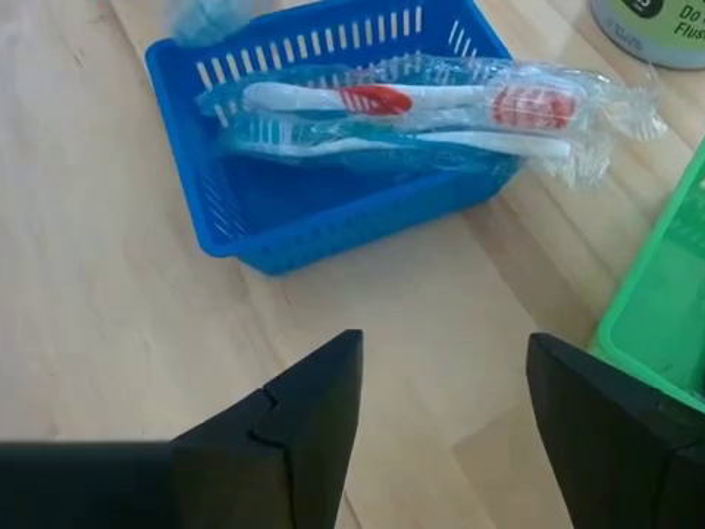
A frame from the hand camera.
fingertips to the blue basket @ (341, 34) - 194 mm
